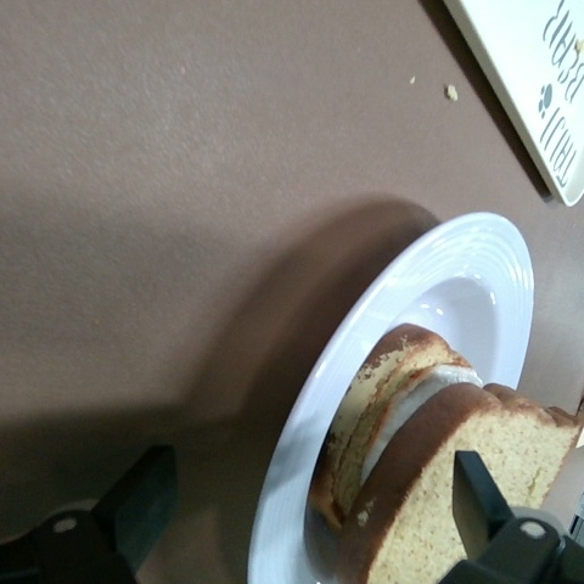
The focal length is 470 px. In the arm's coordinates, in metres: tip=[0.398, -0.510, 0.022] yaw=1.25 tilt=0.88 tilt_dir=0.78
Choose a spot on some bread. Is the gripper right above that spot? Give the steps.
Bread: pixel (398, 535)
Going straight down, the gripper lands at: (307, 470)
Error right in the image ≈ 0.018 m
Error up in the image ≈ -0.028 m
Image right, in the arm's axes = (cos(yaw), sin(yaw)) = (cos(1.25), sin(1.25)) = (0.315, 0.949)
Image up, in the arm's axes = (-sin(yaw), cos(yaw)) = (-0.949, 0.315)
Move = error right × image right + error up × image up = 0.018 × (0.315, 0.949) + (-0.028) × (-0.949, 0.315) = (0.032, 0.008) m
Target = tip + move = (0.398, -0.510) + (0.032, 0.008) = (0.430, -0.502) m
Distance to move = √(0.032² + 0.008²) = 0.033 m
Lined up (within 0.02 m)? 0.033 ≥ 0.02, so no
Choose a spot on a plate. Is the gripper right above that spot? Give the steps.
Plate: pixel (460, 282)
Going straight down, the gripper lands at: (307, 470)
Error right in the image ≈ 0.106 m
Error up in the image ≈ 0.035 m
Image right, in the arm's axes = (cos(yaw), sin(yaw)) = (cos(1.25), sin(1.25)) = (0.315, 0.949)
Image up, in the arm's axes = (-sin(yaw), cos(yaw)) = (-0.949, 0.315)
Move = error right × image right + error up × image up = 0.106 × (0.315, 0.949) + 0.035 × (-0.949, 0.315) = (0.000, 0.112) m
Target = tip + move = (0.398, -0.510) + (0.000, 0.112) = (0.398, -0.398) m
Distance to move = √(0.000² + 0.112²) = 0.112 m
Lined up (within 0.02 m)? 0.112 ≥ 0.02, so no
